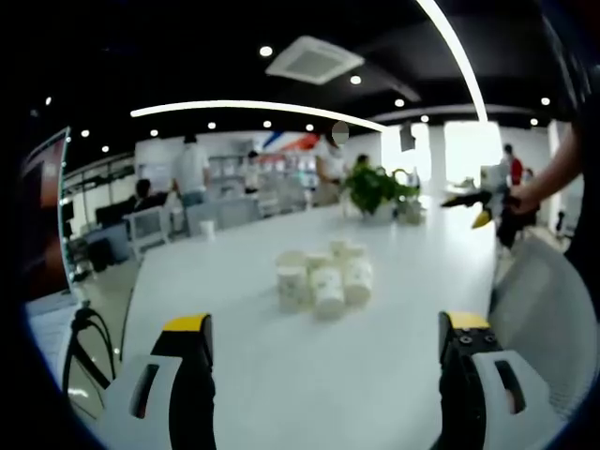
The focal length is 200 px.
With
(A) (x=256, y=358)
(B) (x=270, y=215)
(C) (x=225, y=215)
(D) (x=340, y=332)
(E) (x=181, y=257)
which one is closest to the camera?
(A) (x=256, y=358)

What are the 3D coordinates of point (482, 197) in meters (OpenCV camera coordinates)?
(0.377, -0.076, 0.348)

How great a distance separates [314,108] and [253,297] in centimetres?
498.9

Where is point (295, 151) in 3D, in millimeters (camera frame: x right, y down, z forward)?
(-672, -2121, 5069)

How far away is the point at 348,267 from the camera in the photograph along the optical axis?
1.374ft

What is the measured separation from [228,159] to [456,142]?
5825 millimetres

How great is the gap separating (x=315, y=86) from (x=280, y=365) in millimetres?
4245

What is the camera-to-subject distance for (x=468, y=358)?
5.2 centimetres

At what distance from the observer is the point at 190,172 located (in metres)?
1.895

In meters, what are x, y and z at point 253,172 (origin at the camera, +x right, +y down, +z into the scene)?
(-1.532, -1.303, 4.249)

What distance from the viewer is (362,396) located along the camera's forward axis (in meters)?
0.181

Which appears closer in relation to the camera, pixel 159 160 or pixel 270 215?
pixel 270 215

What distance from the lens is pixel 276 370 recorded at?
8.98 inches

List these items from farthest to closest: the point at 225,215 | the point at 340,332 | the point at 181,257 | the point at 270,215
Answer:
the point at 270,215 → the point at 225,215 → the point at 181,257 → the point at 340,332

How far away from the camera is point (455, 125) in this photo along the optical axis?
369.5 centimetres

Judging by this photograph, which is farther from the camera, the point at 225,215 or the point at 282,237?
the point at 225,215

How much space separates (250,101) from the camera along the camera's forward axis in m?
3.121

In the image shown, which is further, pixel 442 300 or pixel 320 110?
pixel 320 110

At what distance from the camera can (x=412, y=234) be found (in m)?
0.764

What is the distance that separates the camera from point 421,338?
259 millimetres

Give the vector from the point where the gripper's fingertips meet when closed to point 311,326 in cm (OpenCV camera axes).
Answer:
(-1.3, 12.0, 19.9)

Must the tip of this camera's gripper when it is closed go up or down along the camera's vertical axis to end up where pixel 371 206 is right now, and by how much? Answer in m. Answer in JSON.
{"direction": "up", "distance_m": 0.161}

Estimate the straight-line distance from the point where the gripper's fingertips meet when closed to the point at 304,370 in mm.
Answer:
182

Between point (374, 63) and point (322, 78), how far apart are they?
3.327 ft

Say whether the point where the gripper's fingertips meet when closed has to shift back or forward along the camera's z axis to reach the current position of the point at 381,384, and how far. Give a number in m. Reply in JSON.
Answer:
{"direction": "forward", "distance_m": 0.069}

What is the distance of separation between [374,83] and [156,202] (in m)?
4.254

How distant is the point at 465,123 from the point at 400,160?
2.178m
